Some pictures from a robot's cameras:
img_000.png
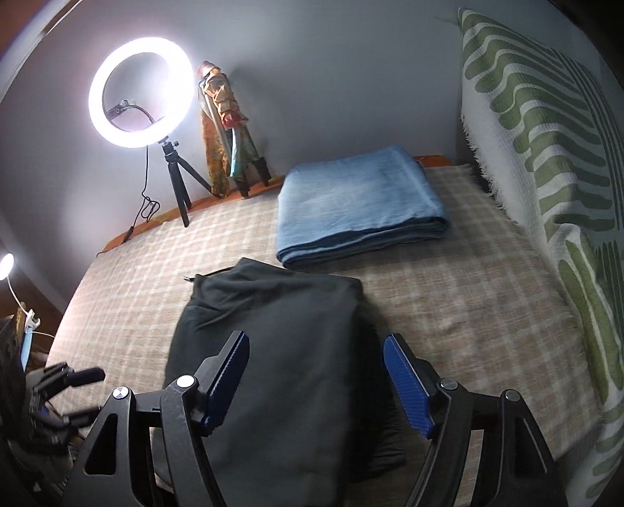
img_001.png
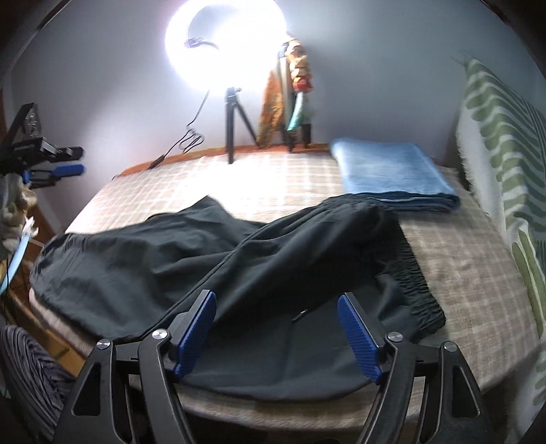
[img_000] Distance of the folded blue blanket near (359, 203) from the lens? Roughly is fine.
354 mm

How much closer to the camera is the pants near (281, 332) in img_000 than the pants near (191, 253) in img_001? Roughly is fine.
39 mm

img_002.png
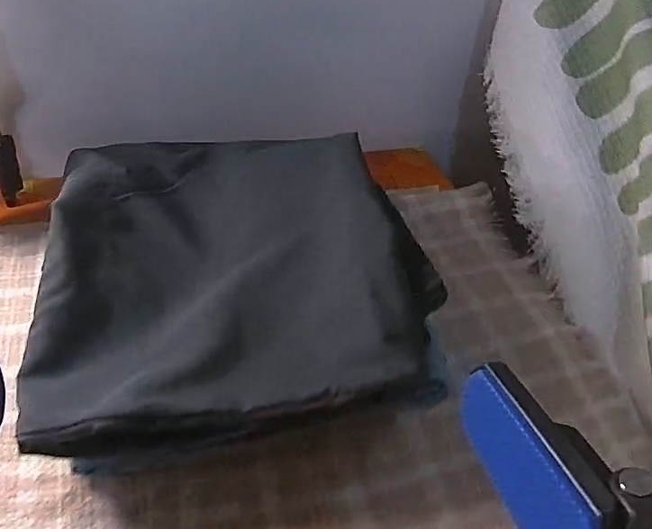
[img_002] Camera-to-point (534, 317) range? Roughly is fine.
457 mm

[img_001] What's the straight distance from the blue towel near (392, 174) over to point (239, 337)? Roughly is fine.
395 mm

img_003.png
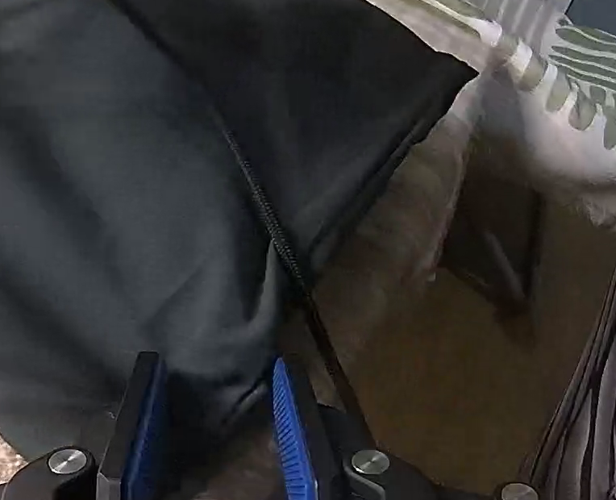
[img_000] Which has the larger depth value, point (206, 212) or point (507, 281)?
point (206, 212)

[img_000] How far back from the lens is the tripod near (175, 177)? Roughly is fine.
475 mm

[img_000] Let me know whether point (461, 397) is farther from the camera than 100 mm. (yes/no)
no

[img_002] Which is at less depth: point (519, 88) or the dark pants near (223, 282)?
the dark pants near (223, 282)

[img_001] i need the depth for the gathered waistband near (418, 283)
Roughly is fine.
212 mm

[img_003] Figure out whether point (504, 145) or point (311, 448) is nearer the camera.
point (311, 448)

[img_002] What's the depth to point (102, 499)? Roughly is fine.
294 mm

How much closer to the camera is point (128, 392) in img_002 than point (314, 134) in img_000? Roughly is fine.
235 mm

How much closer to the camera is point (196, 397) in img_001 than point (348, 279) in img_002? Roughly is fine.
168 mm

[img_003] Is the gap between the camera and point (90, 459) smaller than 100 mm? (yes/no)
yes

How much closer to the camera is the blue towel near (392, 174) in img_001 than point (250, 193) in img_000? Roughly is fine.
179 mm

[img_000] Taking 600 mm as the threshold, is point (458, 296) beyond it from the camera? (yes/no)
no

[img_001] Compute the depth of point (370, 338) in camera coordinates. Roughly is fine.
69 mm

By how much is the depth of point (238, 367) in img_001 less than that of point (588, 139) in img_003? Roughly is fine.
287 mm

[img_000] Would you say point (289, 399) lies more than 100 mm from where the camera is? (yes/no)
yes

